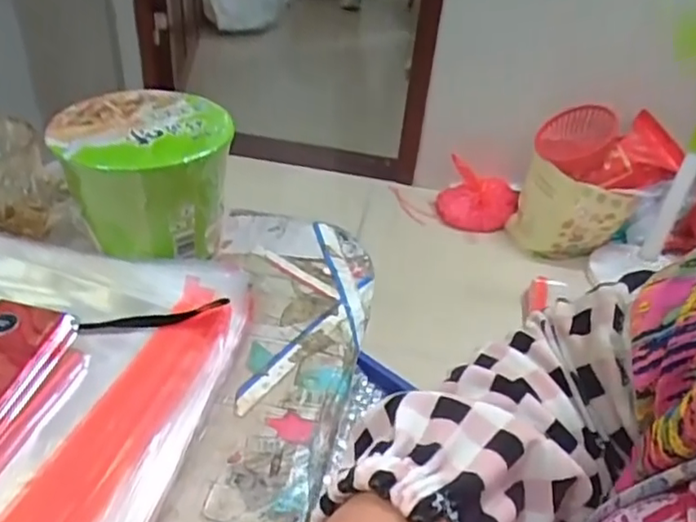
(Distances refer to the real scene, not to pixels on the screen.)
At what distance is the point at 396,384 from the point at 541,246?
39.45 inches

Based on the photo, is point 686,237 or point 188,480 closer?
point 188,480

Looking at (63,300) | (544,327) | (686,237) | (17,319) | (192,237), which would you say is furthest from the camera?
(686,237)

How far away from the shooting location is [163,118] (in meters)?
0.497

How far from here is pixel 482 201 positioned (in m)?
1.976

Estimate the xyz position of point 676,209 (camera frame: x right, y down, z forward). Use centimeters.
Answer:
(95.6, -15.1, 181.7)

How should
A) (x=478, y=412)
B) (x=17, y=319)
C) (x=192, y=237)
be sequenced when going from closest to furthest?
(x=478, y=412) → (x=17, y=319) → (x=192, y=237)

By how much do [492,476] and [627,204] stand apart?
67.79 inches

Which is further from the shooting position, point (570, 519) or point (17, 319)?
point (17, 319)

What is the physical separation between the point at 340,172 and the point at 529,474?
6.738 ft

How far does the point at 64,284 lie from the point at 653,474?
15.64 inches

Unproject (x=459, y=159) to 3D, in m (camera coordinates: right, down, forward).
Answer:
(0.382, -0.347, 2.135)

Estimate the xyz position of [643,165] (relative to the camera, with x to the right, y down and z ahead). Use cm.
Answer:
(85.8, -27.9, 181.6)

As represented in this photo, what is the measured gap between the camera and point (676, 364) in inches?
8.98

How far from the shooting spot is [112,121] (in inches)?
19.38

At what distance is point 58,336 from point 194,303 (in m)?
0.089

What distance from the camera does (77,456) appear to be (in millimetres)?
342

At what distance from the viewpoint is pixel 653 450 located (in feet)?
0.692

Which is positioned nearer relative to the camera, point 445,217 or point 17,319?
point 17,319

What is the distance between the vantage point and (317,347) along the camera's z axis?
0.451 metres

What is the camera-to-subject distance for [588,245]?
1.834 meters

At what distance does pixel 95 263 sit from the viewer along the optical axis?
476 millimetres

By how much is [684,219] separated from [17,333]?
75.59 inches
